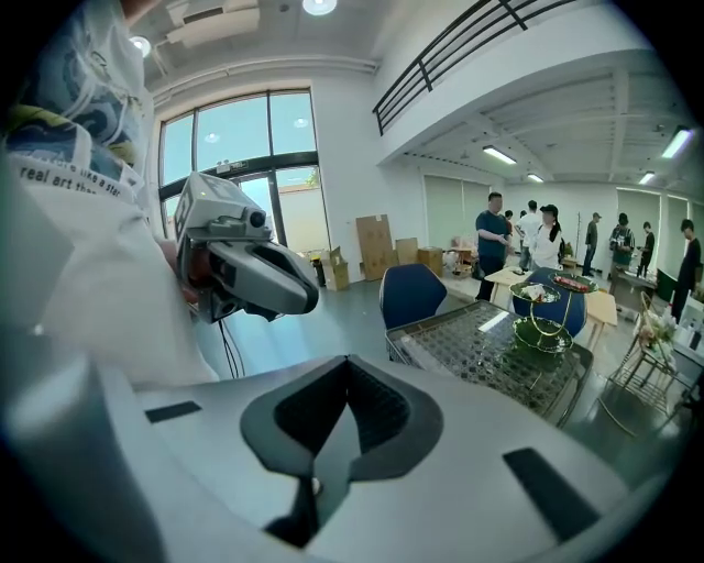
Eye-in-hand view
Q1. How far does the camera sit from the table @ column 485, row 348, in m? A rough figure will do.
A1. The distance between the lens and the table @ column 485, row 348 is 0.5 meters.

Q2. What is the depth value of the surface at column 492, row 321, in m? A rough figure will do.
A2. Along the camera's viewing axis, the surface at column 492, row 321 is 0.6 meters out.

